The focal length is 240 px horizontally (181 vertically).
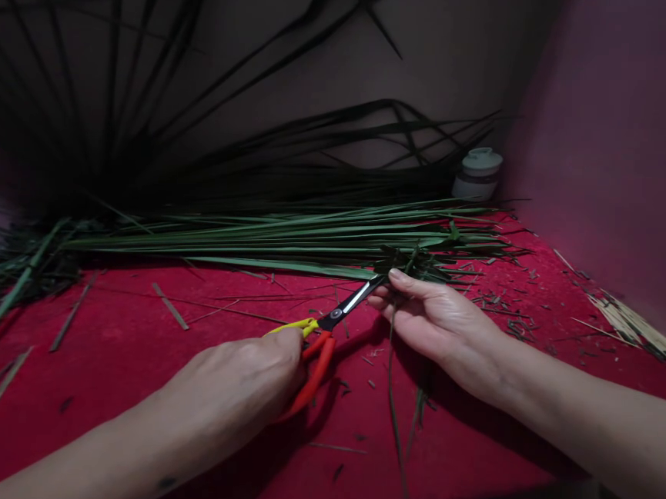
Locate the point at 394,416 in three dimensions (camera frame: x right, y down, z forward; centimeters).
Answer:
(4.8, 17.7, 18.2)

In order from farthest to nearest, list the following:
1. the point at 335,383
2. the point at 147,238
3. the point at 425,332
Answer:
the point at 147,238
the point at 335,383
the point at 425,332

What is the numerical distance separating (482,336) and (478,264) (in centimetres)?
19.0

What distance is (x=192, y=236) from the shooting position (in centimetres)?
40.3

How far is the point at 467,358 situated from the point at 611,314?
221 mm

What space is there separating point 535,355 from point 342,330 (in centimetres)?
17.5

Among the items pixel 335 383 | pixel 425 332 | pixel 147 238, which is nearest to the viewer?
pixel 425 332

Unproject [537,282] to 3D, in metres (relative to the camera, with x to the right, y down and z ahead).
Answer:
(0.260, 0.055, 0.262)

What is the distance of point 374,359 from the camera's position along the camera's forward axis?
0.223m

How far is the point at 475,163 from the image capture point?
39.2cm

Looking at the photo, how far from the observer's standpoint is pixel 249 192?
0.494 metres

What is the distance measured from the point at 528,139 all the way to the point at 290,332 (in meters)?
0.480

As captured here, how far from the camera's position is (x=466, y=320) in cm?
16.0

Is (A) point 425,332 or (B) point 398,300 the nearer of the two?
(A) point 425,332

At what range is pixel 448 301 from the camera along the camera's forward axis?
0.578 ft

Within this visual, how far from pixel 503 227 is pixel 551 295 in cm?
17.7

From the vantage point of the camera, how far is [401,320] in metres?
0.211

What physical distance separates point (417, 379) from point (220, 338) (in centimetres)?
20.5

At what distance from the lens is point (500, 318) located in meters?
0.231

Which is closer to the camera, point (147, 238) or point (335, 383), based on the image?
point (335, 383)

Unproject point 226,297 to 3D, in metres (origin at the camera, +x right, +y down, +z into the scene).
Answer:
(-0.124, 0.079, 0.328)

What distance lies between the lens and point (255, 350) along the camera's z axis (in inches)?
6.71
